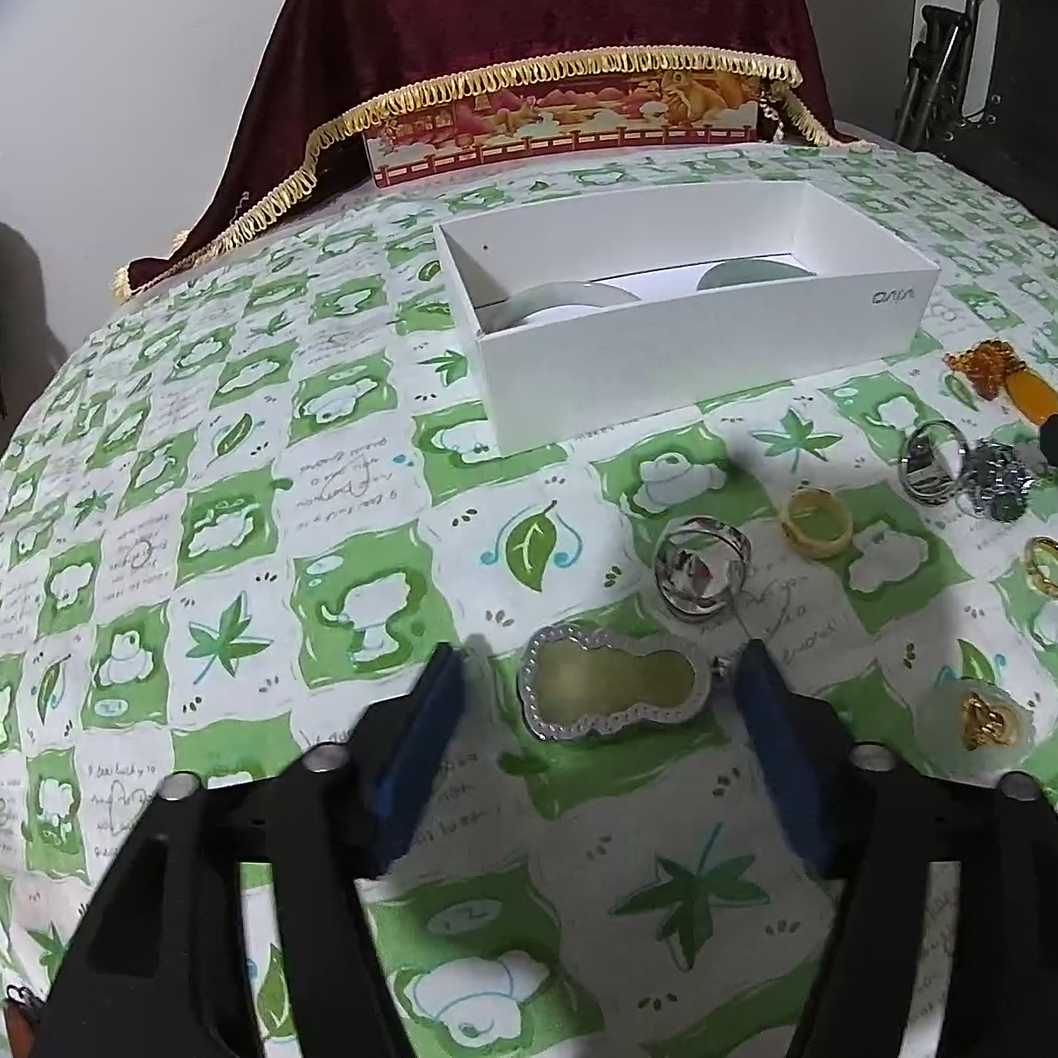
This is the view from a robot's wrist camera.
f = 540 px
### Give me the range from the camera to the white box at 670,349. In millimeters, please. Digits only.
160

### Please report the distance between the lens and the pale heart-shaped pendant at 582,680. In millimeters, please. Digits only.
118

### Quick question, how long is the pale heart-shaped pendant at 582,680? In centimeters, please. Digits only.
4.4

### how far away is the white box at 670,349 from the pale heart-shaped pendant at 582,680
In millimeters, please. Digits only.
101

